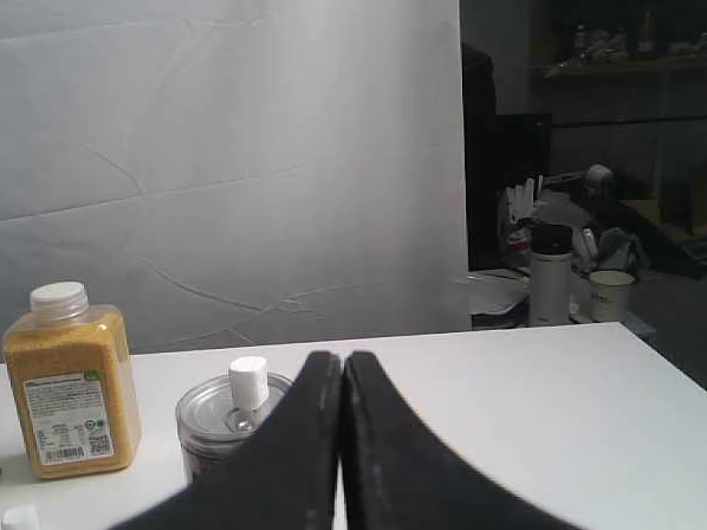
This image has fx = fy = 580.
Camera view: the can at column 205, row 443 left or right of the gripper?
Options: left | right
left
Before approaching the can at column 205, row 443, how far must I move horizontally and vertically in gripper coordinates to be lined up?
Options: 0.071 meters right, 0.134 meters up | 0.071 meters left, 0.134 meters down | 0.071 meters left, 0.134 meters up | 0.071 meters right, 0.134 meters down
0.071 meters left, 0.134 meters down
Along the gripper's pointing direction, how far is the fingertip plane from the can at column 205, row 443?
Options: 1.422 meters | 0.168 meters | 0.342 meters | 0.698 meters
0.168 meters
